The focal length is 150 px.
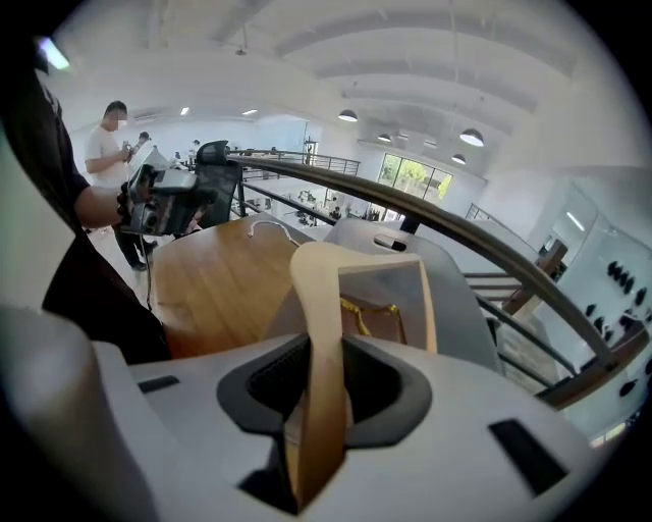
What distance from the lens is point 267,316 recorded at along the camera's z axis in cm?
36.1

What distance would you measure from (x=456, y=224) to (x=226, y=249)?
84.1cm

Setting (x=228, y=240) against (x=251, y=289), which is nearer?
(x=251, y=289)

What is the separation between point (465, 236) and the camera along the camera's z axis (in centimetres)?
40.1

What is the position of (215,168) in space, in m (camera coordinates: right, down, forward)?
(-0.814, -0.660, 0.899)

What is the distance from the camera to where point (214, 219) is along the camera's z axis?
41.02 inches

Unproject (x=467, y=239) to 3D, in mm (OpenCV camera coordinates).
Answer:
(469, -62, 400)

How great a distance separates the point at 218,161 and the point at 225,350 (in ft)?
3.935

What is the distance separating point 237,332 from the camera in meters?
0.310

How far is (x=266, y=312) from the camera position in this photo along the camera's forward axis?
0.370 metres

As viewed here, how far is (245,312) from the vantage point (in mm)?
356

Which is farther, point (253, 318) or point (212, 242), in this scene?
point (212, 242)

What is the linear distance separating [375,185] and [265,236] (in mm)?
514

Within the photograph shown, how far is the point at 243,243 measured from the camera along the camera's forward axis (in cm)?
60.1

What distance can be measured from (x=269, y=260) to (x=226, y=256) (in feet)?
0.552

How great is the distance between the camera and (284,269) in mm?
513

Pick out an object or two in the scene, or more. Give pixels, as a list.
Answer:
- gold wire hanger (372, 317)
- container (458, 307)

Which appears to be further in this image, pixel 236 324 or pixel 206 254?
pixel 206 254
